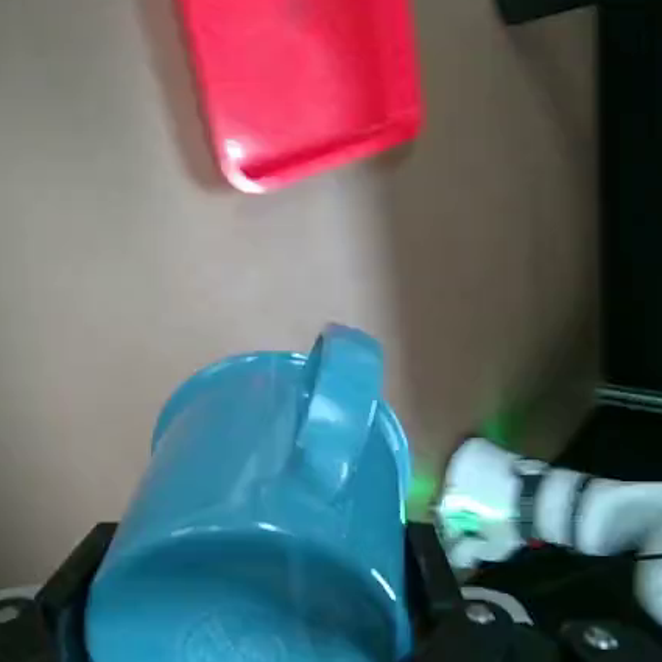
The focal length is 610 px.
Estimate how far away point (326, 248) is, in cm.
69.7
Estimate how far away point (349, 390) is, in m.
0.12
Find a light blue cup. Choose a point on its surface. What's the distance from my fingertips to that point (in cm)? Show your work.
Where the fingertips would meet: at (266, 542), depth ≈ 15.6 cm
Light blue cup: at (250, 586), depth ≈ 10.9 cm
Ahead = object depth - fingertip depth = 10.9 - 15.6 = -4.7 cm
Right of the fingertips ≈ -0.1 cm
Down from the fingertips ≈ -0.7 cm
Total distance = √(ahead² + right² + down²) = √((-4.7)² + (-0.1)² + (-0.7)²) = 4.8 cm
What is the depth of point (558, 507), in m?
0.88
